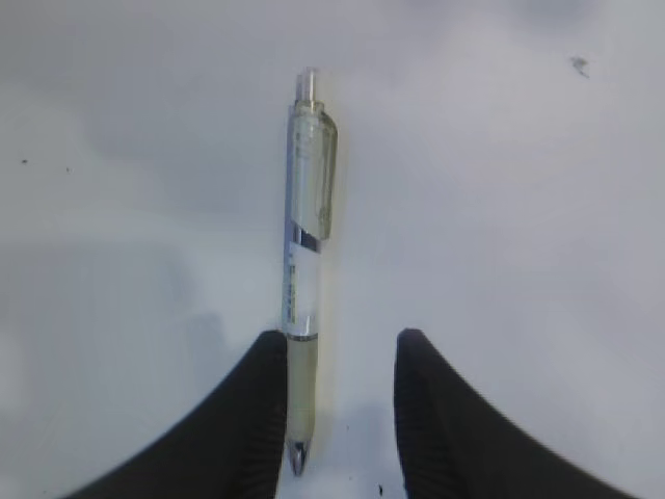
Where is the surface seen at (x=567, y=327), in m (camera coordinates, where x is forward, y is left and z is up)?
(0.195, -0.089, -0.036)

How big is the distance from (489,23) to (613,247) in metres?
0.094

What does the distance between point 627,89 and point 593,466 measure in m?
0.144

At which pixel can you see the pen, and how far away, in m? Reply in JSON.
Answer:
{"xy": [303, 271], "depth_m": 0.183}

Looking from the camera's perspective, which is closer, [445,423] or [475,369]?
[445,423]

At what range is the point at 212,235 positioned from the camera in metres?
0.188

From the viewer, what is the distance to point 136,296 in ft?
0.625

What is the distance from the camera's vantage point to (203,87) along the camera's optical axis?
0.182 metres

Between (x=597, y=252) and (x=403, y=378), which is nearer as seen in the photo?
(x=403, y=378)

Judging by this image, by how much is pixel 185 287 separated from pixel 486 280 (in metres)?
0.113

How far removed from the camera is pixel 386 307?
193mm

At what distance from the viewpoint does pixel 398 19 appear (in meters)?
0.181

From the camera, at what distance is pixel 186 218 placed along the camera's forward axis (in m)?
0.188

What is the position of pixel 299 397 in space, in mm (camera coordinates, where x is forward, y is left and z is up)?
(188, 12, -60)

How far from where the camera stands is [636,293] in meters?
0.194

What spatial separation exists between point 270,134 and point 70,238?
0.270 ft

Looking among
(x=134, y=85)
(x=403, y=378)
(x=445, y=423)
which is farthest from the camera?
(x=134, y=85)

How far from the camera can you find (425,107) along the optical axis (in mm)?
185
